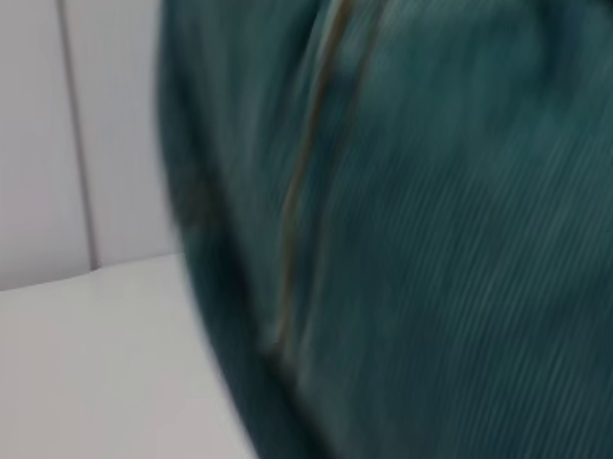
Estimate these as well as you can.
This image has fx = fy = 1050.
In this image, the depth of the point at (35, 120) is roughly 97.5 centimetres.
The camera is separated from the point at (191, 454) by 52.7 centimetres.
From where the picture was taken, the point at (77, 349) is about 74.1 centimetres away.
